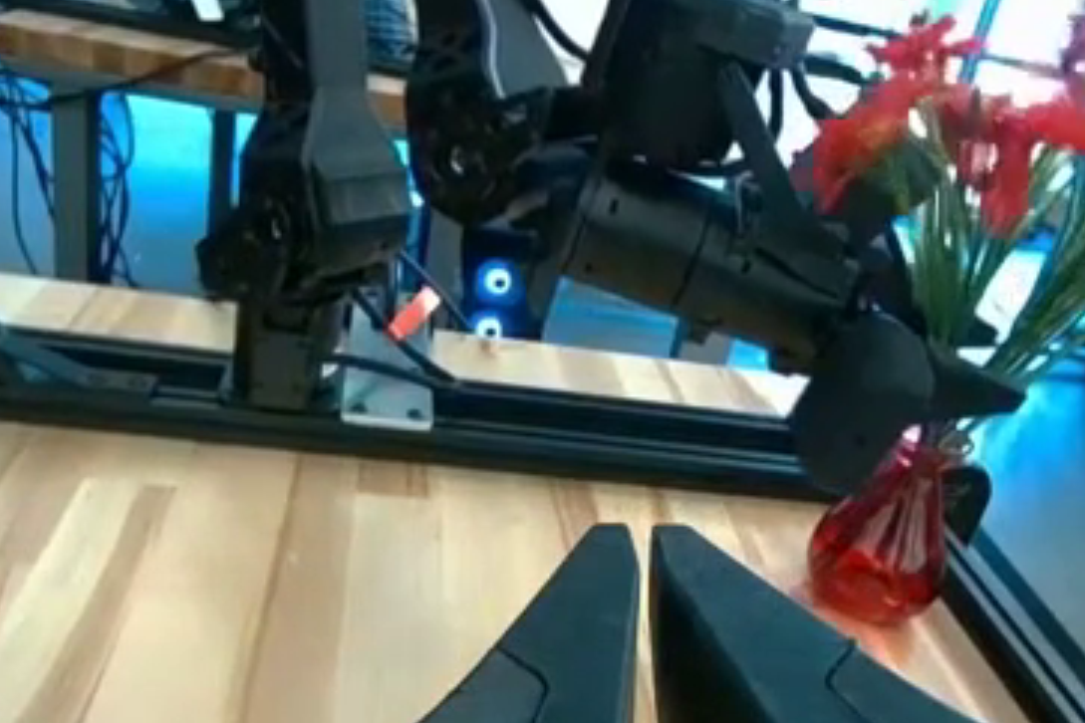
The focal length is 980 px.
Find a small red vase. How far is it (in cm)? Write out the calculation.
Pixel: (886, 530)
Endpoints: (819, 520), (944, 533)
Apparent span = √((944 − 819)² + (533 − 520)²) = 126 px
Physical span ≈ 6.1 cm
Distance from the camera = focal length × physical span ÷ apparent span = 980 × 6.1 ÷ 126 = 47.4 cm
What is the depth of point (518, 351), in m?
0.686
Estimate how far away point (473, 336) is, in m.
0.701
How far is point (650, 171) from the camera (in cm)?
39.3
